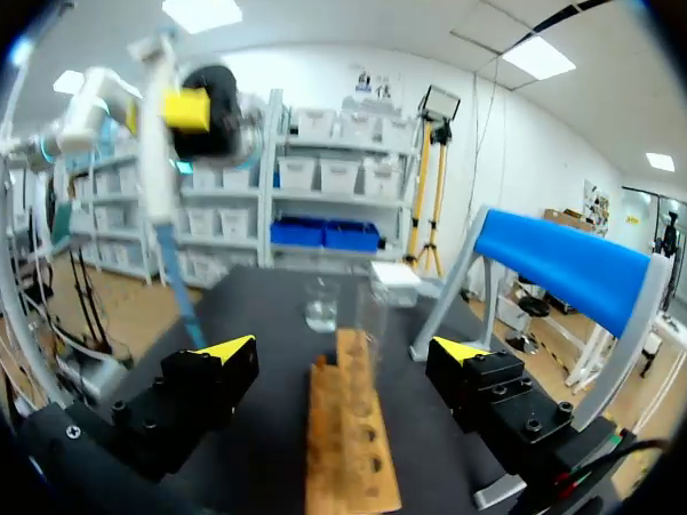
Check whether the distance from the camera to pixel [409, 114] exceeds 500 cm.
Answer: no
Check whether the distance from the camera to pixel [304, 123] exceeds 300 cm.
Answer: no
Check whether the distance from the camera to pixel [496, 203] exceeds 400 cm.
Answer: no
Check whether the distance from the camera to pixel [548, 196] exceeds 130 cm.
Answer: yes
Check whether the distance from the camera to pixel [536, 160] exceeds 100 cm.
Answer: yes
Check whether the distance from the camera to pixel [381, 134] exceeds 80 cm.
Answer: yes
